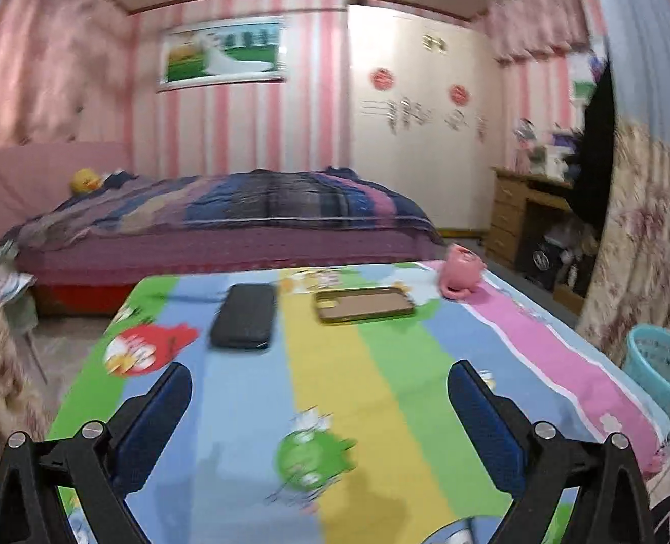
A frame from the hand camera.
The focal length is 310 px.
Query: Where in the image do you see the striped cartoon tablecloth, and how far from the camera (in mm)?
Result: x=242, y=462, 214 mm
Query: Tell me if pixel x=330, y=104 is nearer to the camera than 7000 mm.
Result: Yes
Query: Point to a white wardrobe.
Result: x=419, y=108
Query: Locate the pink piggy bank and estimate the distance from the camera (mm).
Result: x=462, y=270, 501 mm
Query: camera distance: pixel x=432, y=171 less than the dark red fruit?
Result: Dark red fruit not found
Query: What's the depth of pixel x=522, y=289 in this frame (mm)?
Result: 1791 mm
Query: Need the farther of the black phone and pixel x=433, y=484 from the camera.
Result: The black phone
